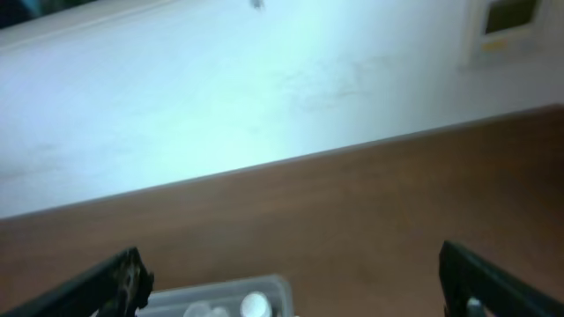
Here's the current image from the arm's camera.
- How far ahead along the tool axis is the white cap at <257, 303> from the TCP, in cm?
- 14.0 cm
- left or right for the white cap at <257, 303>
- left
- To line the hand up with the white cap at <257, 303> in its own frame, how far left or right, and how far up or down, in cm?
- left by 2.4 cm, down by 19.7 cm
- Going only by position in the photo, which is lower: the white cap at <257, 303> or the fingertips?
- the white cap at <257, 303>
